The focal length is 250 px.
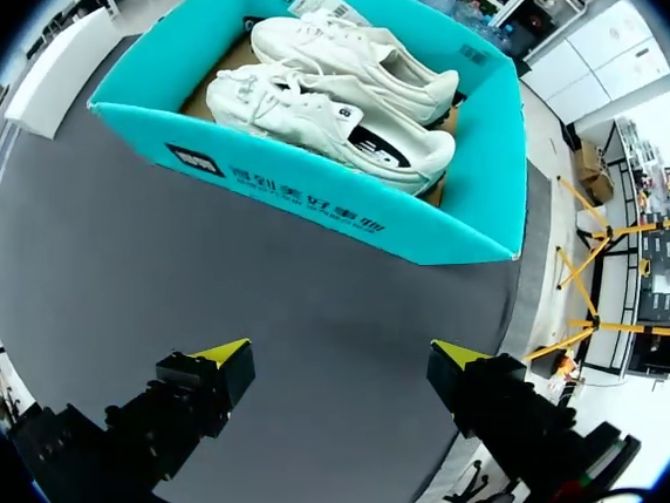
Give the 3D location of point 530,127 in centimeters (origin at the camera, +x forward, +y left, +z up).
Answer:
(140.7, -165.6, 107.7)

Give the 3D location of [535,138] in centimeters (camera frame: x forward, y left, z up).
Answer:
(140.6, -169.8, 97.1)

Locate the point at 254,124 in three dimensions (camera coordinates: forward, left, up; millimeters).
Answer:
(219, 83, 129)

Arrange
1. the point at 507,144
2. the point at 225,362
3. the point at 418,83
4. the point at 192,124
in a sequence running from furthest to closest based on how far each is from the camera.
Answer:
1. the point at 418,83
2. the point at 507,144
3. the point at 192,124
4. the point at 225,362

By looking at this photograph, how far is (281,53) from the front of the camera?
0.743 ft

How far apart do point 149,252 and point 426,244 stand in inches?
12.65

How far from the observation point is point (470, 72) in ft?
0.791

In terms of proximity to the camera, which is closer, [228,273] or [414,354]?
[228,273]

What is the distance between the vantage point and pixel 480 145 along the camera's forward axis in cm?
23.9

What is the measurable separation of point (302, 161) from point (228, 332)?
22.1 cm

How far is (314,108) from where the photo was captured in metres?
0.182

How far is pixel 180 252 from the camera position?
0.847ft

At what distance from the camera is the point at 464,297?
311mm

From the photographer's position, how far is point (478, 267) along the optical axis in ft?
1.043

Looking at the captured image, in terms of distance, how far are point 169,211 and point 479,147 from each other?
1.286ft

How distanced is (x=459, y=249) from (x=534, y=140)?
2200 mm

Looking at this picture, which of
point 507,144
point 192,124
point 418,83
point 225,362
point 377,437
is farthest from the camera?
point 377,437

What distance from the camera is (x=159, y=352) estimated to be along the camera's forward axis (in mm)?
242

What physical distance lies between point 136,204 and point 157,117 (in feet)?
0.652

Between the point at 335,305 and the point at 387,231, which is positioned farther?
the point at 335,305

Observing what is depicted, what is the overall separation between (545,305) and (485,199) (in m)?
1.784

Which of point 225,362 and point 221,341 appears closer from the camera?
point 225,362

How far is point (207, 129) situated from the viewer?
12.4 centimetres
